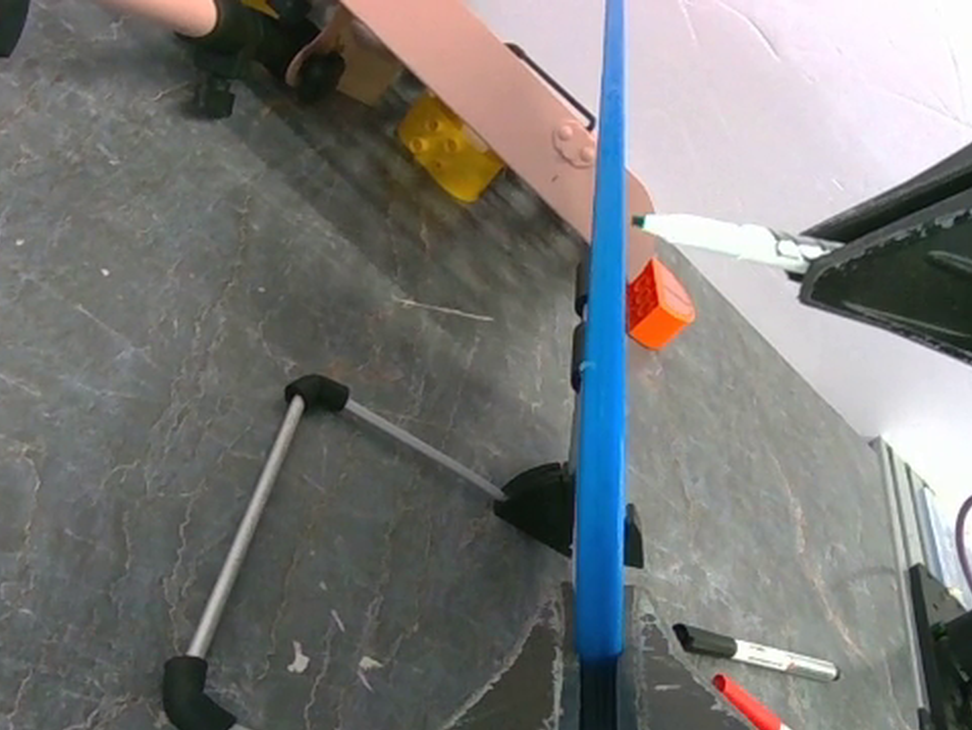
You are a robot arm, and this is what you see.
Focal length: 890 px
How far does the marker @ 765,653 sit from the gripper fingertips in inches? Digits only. 13.1
